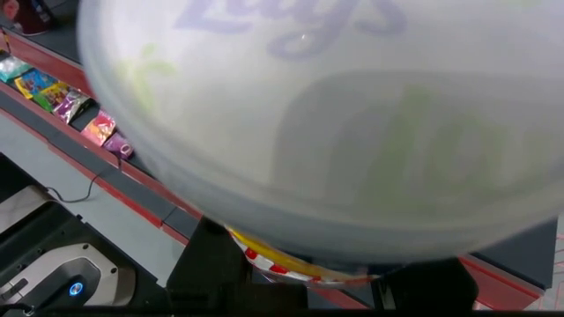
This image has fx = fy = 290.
Tell me how far into the scene the surface at 55,158 sits, measured from the camera. Use centimetres. Answer in JSON. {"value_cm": 150.7}
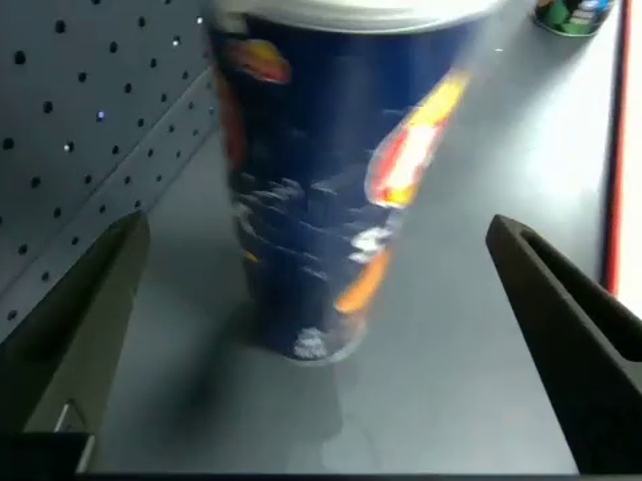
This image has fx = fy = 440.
Tell me how far into the scene the blue chip can near 344,174 sits, measured from the camera. Use centimetres. Answer in JSON. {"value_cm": 11.5}
